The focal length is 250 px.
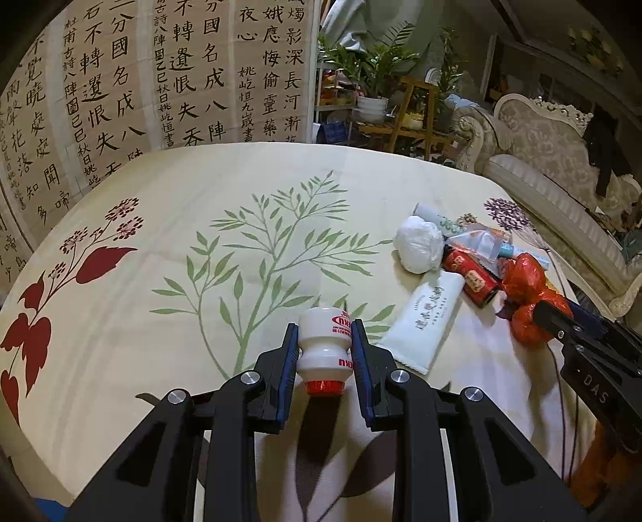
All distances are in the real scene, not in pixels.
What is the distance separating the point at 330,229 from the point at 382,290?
80mm

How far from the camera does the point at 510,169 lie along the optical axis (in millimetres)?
1081

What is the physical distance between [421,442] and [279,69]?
1032 millimetres

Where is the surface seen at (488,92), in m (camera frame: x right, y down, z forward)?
(3.010, -3.248, 2.842)

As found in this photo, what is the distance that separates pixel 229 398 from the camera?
0.065 m

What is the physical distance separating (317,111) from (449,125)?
28.78 inches

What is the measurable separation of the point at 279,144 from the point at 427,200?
0.267 metres

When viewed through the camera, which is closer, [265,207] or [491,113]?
[265,207]

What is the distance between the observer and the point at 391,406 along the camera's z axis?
2.68 inches

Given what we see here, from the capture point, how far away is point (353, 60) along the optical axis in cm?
86.9

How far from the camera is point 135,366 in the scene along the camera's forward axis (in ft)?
0.392

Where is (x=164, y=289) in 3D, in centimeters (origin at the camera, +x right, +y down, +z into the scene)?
(-12.6, 1.5, 16.5)

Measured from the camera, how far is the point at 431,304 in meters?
0.161

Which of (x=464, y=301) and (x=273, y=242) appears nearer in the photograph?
(x=464, y=301)

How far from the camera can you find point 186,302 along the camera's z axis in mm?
159

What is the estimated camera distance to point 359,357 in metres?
0.093

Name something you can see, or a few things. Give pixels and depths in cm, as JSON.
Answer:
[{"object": "small white bottle", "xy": [324, 341], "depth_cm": 10.5}]

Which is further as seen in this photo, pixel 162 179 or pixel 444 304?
pixel 162 179
